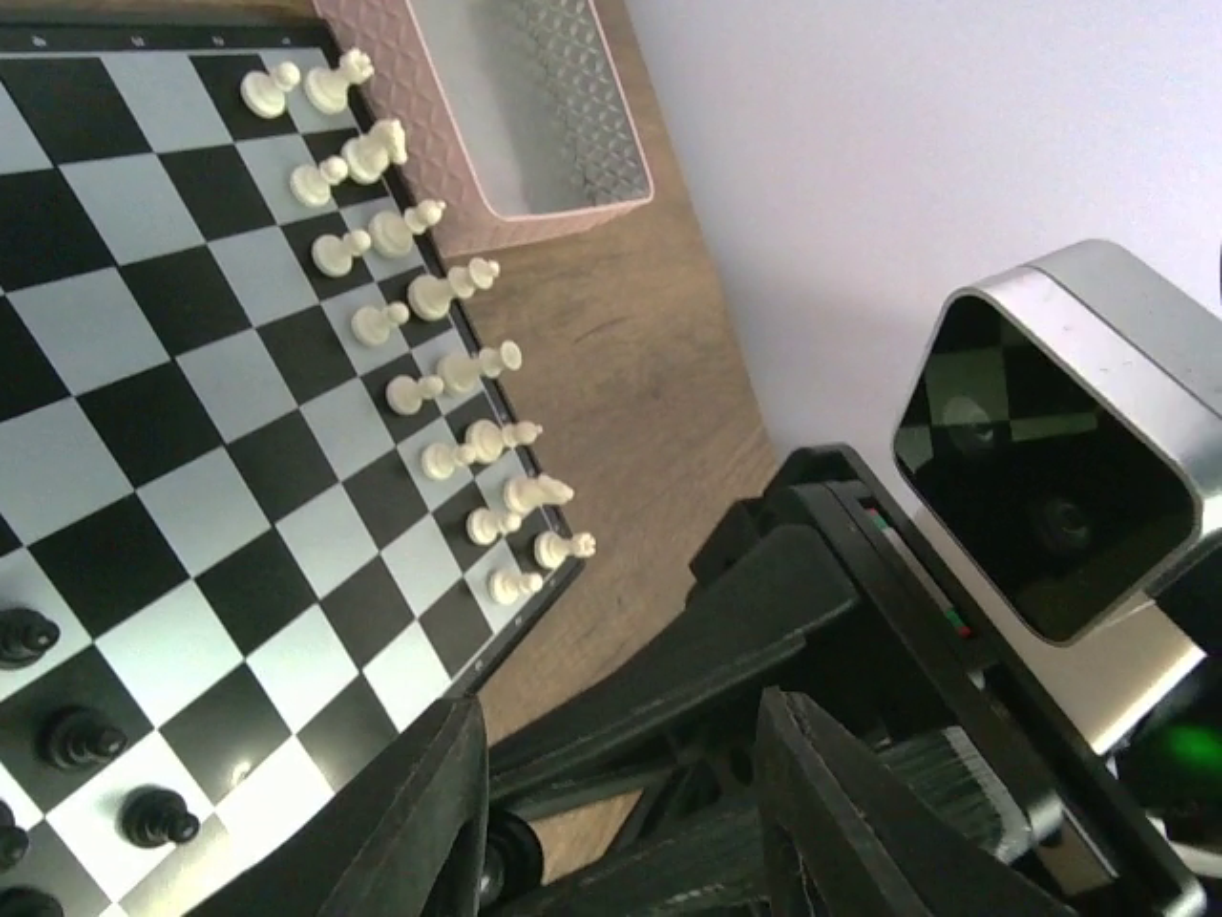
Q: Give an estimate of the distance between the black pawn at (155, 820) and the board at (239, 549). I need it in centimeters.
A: 8.2 cm
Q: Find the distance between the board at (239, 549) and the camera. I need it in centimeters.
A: 24.6 cm
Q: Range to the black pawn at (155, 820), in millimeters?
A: 204 mm
